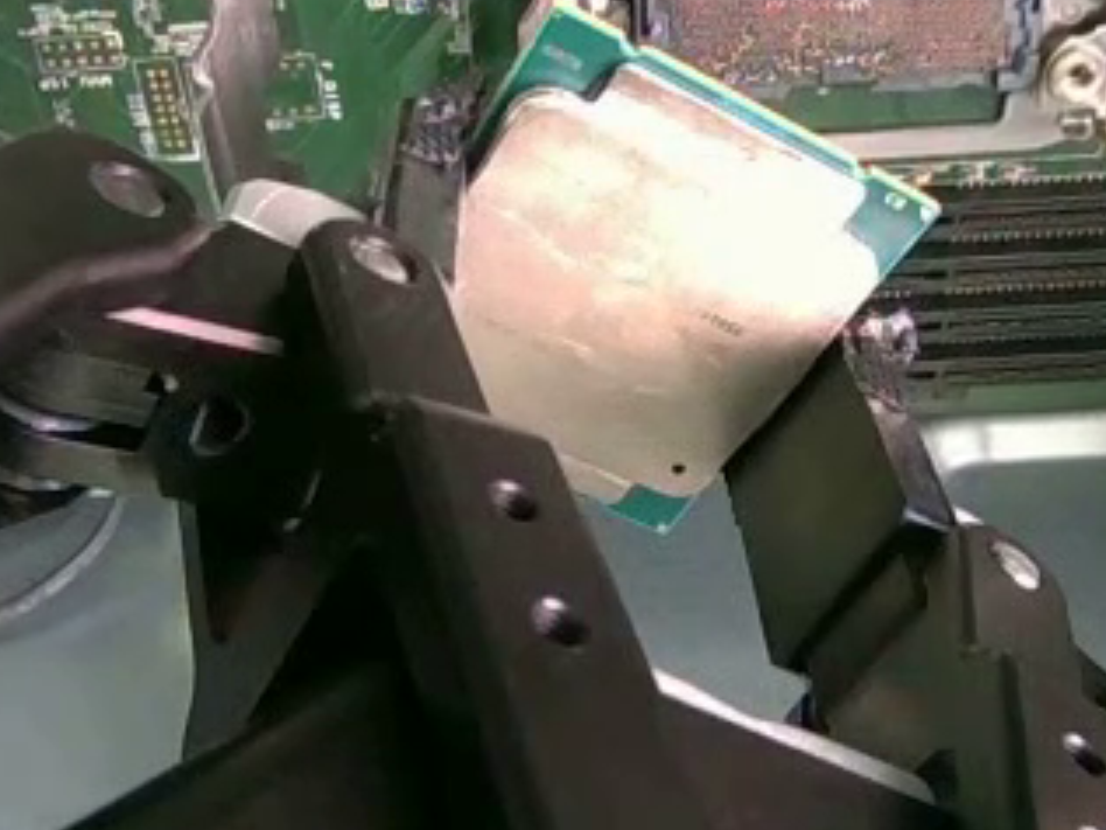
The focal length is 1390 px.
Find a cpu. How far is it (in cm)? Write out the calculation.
Location: (677, 267)
Edge pixels: (463, 188), (806, 370)
Size in pixels = √((806 - 463)² + (370 - 188)²) = 388 px
Real size ≈ 4.2 cm
Distance = focal length × real size / size in pixels = 1390 × 4.2 / 388 = 15.0 cm
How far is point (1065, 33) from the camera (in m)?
0.20
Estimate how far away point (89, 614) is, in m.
0.23
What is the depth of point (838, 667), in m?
0.12
